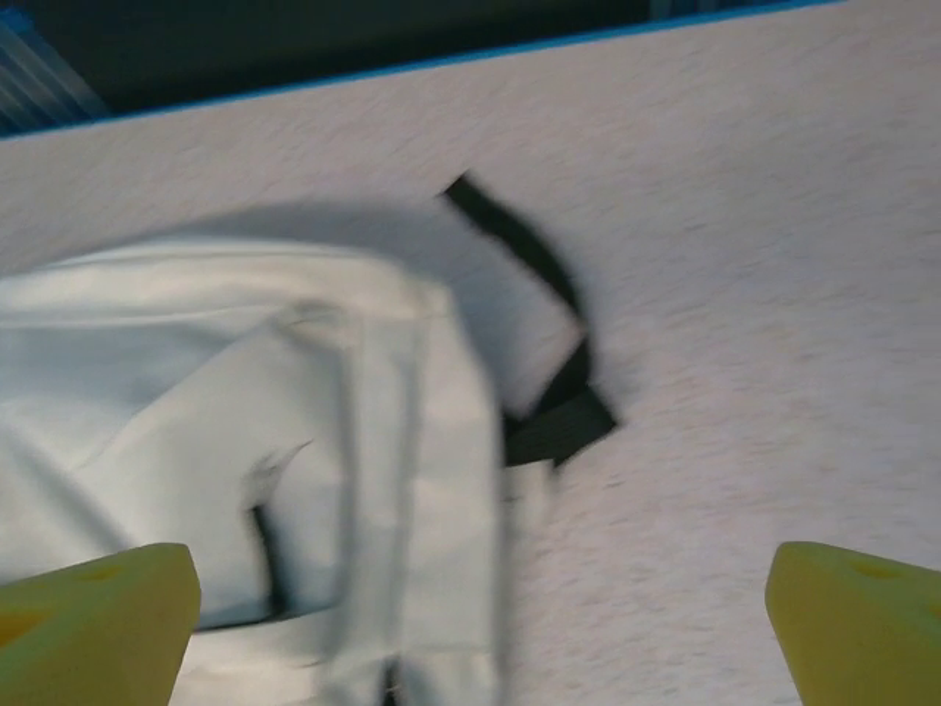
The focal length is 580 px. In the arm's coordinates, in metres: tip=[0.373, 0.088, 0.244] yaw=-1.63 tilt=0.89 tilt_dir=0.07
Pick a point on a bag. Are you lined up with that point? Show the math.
Bag: at (191, 397)
Spot straight below the gripper: (549, 603)
Error right in the image ≈ -0.153 m
Error up in the image ≈ 0.086 m
Image right, in the arm's axes = (cos(yaw), sin(yaw)) = (cos(-1.63), sin(-1.63)) = (-0.059, -0.998)
Image up, in the arm's axes = (-sin(yaw), cos(yaw)) = (0.998, -0.059)
Move = error right · image right + error up · image up = -0.153 · (-0.059, -0.998) + 0.086 · (0.998, -0.059) = (0.095, 0.148) m
New position = tip + move = (0.373, 0.088) + (0.095, 0.148) = (0.468, 0.236) m
Distance to move = √(0.095² + 0.148²) = 0.176 m
Lined up (within 0.02 m)? 0.176 ≥ 0.02, so no
